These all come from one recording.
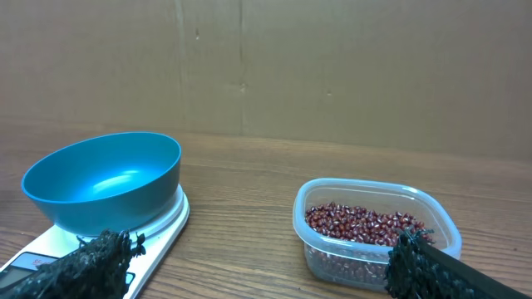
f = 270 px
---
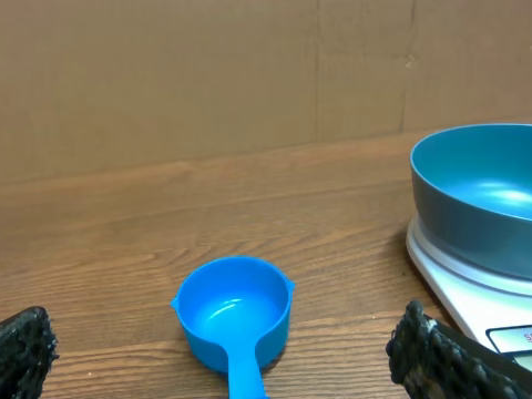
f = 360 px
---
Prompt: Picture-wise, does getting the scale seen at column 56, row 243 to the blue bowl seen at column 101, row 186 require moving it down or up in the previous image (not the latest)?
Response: Up.

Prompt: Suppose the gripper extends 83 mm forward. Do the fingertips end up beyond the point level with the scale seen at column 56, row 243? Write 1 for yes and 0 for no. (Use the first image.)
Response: 0

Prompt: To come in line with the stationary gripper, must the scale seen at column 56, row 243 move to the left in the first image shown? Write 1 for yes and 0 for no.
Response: 0

